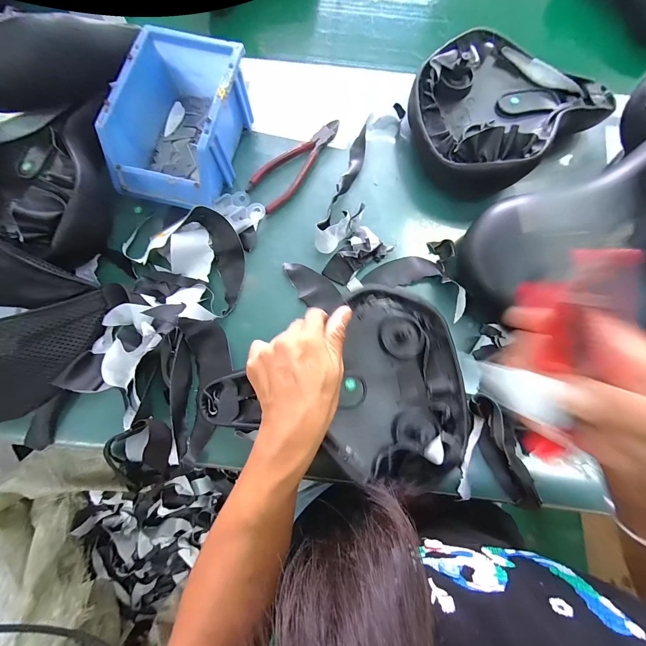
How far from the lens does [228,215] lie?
0.34m

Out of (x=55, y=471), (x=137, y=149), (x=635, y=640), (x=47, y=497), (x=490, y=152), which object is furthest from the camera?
(x=47, y=497)

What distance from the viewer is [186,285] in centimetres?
33.3

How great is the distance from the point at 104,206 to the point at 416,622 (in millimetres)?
438

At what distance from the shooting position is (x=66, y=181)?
285 mm

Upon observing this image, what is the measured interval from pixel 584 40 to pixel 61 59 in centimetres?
78.0

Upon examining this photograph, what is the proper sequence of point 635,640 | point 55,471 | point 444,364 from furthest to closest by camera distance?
point 55,471
point 444,364
point 635,640

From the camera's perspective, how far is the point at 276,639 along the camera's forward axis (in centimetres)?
13.3

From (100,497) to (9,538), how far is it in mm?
163

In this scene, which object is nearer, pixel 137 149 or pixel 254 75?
pixel 137 149

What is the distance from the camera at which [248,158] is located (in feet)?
1.25

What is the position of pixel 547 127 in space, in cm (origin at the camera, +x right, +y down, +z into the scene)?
(24.9, -21.7, 32.0)

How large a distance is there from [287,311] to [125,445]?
218mm

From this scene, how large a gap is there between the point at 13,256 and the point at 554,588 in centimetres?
46.2

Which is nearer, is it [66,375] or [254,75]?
[66,375]

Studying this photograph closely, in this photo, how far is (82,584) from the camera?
0.57 meters

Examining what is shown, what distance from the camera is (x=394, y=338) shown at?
10.84 inches

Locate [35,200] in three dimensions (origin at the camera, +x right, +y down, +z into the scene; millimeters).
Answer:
(-280, -120, 281)

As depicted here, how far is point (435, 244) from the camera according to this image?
0.35m

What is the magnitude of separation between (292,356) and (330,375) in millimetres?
34

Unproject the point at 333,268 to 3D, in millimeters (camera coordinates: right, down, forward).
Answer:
(13, -65, 343)

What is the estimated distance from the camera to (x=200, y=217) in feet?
1.11

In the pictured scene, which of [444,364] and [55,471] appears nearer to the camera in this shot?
[444,364]
